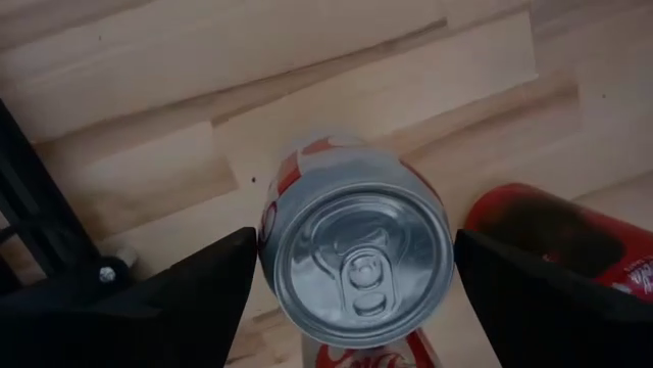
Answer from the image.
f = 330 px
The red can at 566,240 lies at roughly 16.1 centimetres from the camera.
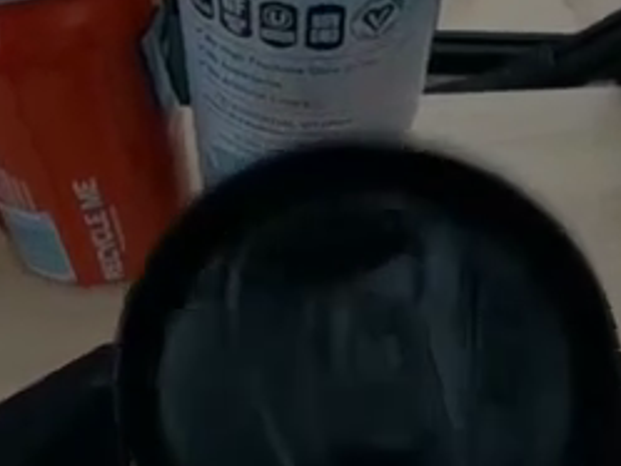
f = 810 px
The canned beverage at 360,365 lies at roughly 8.9 centimetres from the camera.
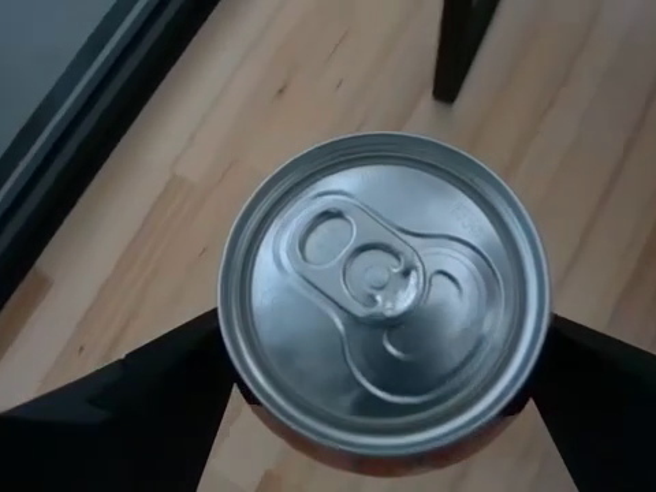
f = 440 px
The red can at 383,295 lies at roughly 7.9 centimetres from the camera.
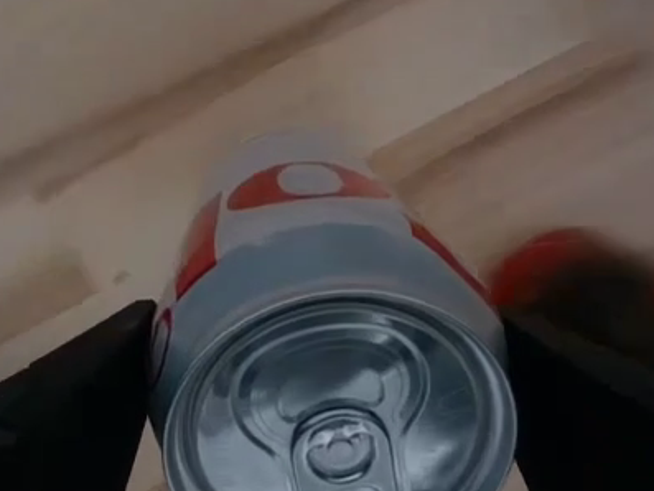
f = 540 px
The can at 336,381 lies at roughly 8.6 centimetres from the camera.
